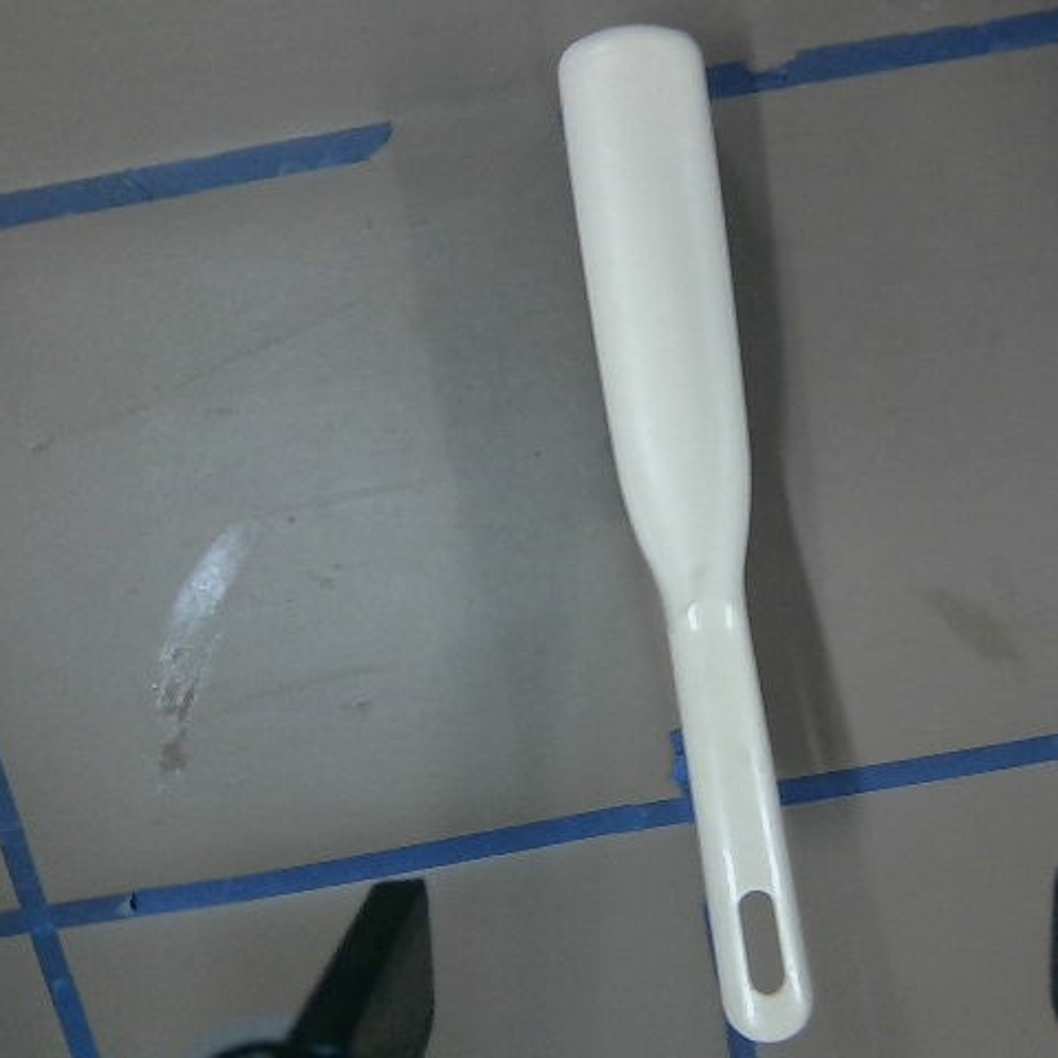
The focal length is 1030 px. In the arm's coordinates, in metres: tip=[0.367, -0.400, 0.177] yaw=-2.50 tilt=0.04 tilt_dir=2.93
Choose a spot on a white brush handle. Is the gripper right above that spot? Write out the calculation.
White brush handle: at (635, 78)
Going straight down, the gripper lands at: (692, 688)
Gap right in the picture: about -0.012 m
Gap up in the picture: about 0.155 m
Picture right, in the arm's axes = (cos(yaw), sin(yaw)) = (cos(-2.50), sin(-2.50)) = (-0.801, -0.598)
Picture up, in the arm's axes = (-sin(yaw), cos(yaw)) = (0.598, -0.801)
Move = gap right * picture right + gap up * picture up = -0.012 * (-0.801, -0.598) + 0.155 * (0.598, -0.801) = (0.102, -0.117) m
New position = tip + move = (0.367, -0.400) + (0.102, -0.117) = (0.469, -0.517) m
Distance to move = sqrt(0.102^2 + (-0.117)^2) = 0.155 m
Lined up (within 0.02 m)? 0.155 >= 0.02, so no
